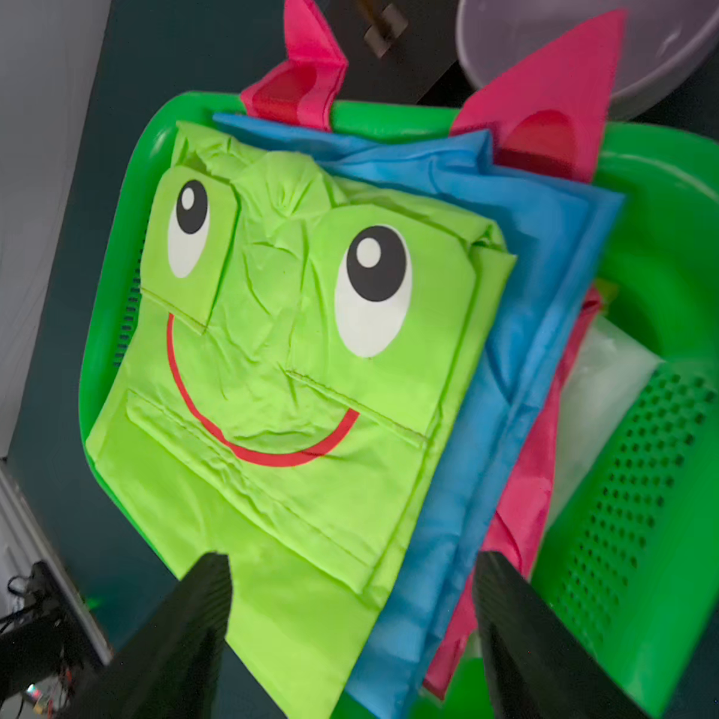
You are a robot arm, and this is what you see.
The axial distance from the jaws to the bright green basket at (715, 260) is 3.0 inches.
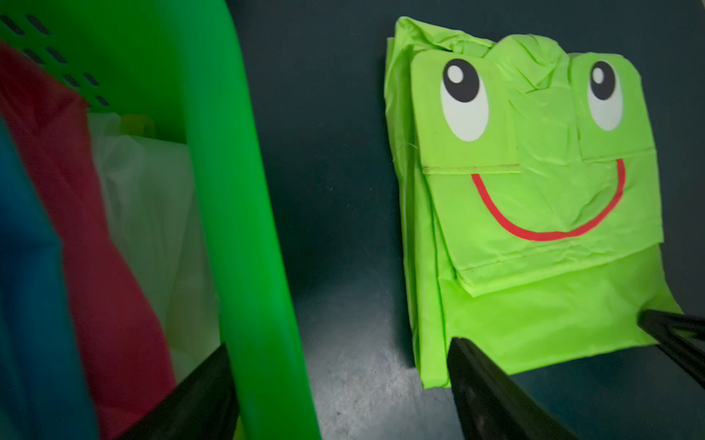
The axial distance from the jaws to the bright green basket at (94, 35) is 1.5 inches.
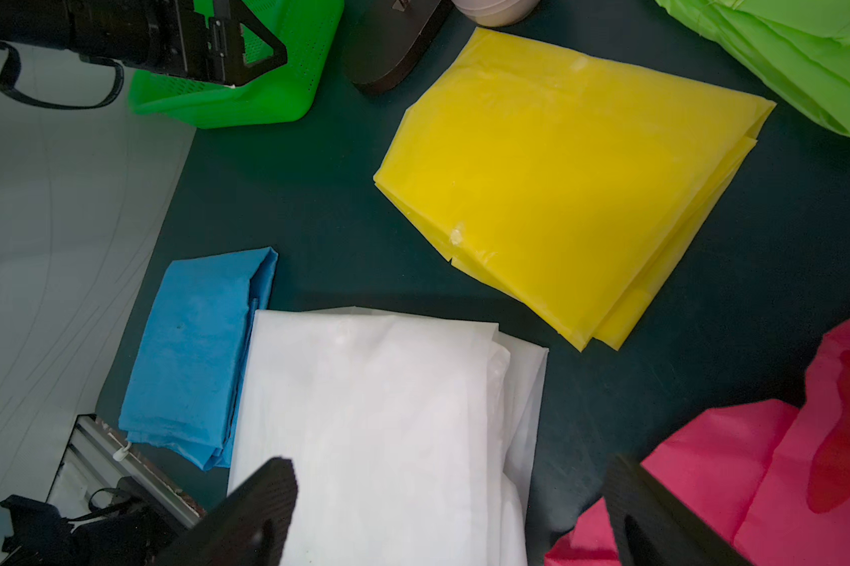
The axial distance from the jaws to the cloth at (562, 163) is 8.6 inches.
